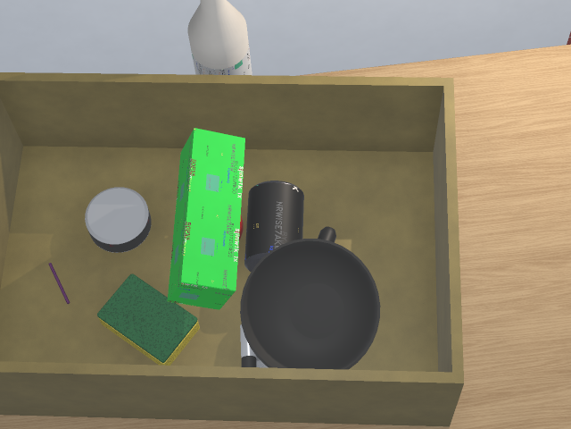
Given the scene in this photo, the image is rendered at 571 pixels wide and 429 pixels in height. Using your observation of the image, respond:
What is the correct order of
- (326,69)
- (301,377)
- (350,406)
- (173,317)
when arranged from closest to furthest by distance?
(301,377) → (350,406) → (173,317) → (326,69)

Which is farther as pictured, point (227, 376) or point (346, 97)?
point (346, 97)

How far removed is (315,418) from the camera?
4.580ft

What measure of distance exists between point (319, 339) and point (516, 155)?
40.9cm

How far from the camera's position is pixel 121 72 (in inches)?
84.11

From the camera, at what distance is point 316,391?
129.7 cm

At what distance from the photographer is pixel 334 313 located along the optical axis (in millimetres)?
1381

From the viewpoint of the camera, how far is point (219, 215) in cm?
137.9

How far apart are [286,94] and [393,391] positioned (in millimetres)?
411

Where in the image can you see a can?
[118,219]

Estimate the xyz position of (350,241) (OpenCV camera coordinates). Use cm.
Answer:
(8.6, 3.6, 151.9)

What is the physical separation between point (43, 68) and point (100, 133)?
0.586m

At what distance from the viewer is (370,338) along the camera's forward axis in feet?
4.348

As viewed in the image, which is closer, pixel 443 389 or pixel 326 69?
pixel 443 389

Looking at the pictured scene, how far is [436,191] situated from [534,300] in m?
0.190

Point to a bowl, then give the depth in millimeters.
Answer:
(310, 307), 1388 millimeters

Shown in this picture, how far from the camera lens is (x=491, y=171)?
1563 mm

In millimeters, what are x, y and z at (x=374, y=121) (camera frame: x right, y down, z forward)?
(118, -123, 1510)

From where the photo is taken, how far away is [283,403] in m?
1.345
